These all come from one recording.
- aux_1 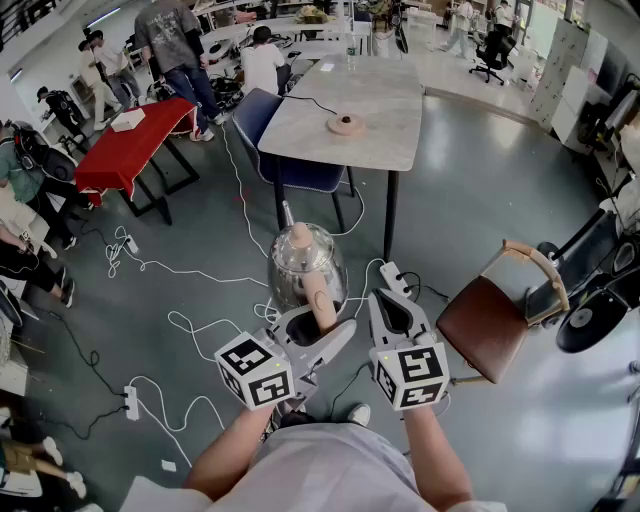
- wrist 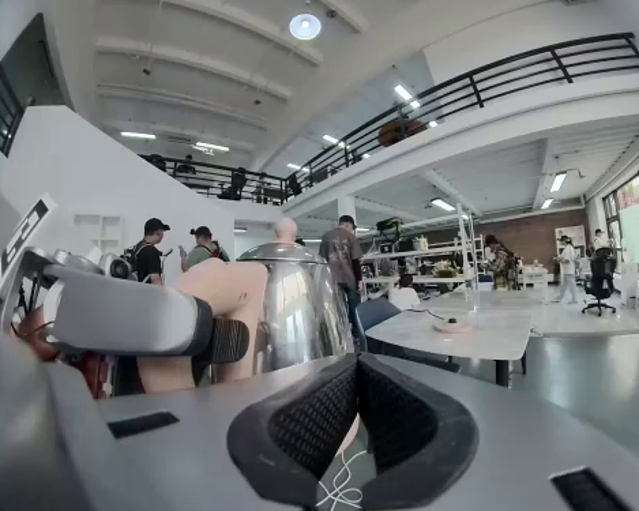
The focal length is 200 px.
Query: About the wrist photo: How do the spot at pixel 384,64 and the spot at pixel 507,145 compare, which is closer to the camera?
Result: It's the spot at pixel 507,145.
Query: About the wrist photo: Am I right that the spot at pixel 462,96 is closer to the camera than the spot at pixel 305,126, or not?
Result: yes
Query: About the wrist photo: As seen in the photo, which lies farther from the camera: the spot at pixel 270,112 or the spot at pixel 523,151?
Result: The farther one is the spot at pixel 270,112.
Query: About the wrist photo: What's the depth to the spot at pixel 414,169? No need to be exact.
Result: 2.7 meters.
